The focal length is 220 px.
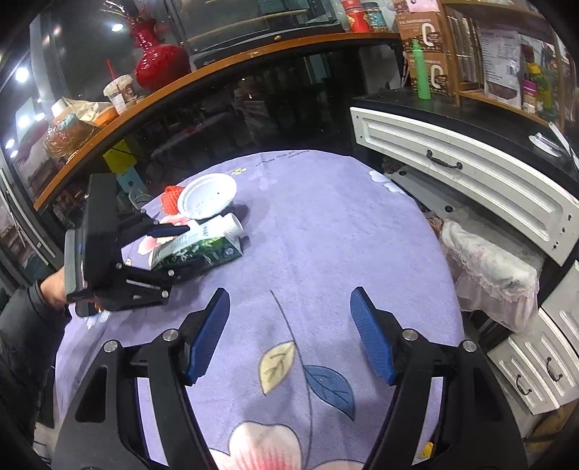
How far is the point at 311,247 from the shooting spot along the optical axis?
256mm

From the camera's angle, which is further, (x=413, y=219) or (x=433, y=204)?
(x=433, y=204)

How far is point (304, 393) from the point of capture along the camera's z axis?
0.14 meters

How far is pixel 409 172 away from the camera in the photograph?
744 millimetres

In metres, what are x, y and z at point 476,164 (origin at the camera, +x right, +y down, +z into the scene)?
(0.412, -0.153, 0.347)

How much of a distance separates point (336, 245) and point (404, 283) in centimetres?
9.0

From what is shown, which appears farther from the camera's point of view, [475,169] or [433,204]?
[433,204]

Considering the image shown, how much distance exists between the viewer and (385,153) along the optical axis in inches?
25.33

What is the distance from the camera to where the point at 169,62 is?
556mm

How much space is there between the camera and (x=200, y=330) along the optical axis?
3.09 inches

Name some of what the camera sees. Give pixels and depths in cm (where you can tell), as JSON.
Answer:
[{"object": "carton", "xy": [202, 245], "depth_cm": 24.9}, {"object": "red vase", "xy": [156, 54]}, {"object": "green bottle", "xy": [421, 68], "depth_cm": 43.7}]

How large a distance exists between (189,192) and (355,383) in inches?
13.15

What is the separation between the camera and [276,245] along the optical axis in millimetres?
276

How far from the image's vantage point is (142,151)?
3.908 feet

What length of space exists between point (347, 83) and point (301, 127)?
45.9 centimetres

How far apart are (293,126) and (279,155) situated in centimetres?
104.4

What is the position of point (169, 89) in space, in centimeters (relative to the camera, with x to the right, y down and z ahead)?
(-32.8, -39.1, 44.5)

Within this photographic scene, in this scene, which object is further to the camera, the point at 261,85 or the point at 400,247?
the point at 261,85
